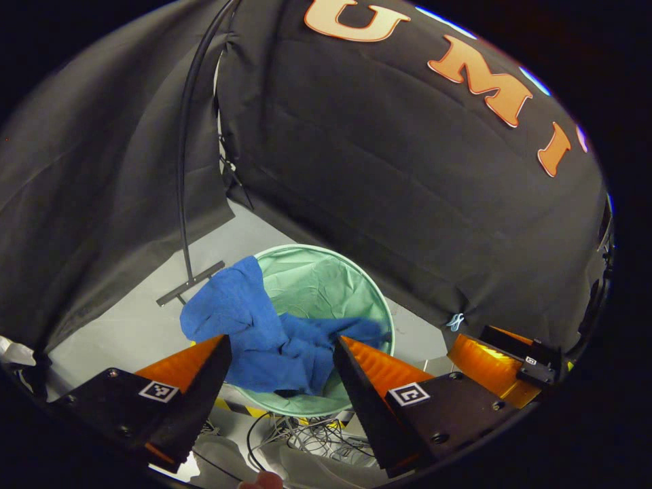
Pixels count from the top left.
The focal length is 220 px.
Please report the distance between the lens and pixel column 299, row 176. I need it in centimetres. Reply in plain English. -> Pixel column 299, row 176 is at a depth of 83.4 centimetres.
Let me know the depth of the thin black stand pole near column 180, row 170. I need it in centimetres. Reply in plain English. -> The thin black stand pole near column 180, row 170 has a depth from the camera of 33.5 centimetres.
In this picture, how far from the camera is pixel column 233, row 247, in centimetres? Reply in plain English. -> Pixel column 233, row 247 appears at a camera distance of 94.1 centimetres.
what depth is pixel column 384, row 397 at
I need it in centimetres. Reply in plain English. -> The depth of pixel column 384, row 397 is 7.7 centimetres.
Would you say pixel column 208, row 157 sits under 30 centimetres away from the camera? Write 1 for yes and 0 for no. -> 0
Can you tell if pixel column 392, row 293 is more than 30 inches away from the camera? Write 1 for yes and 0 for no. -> 1
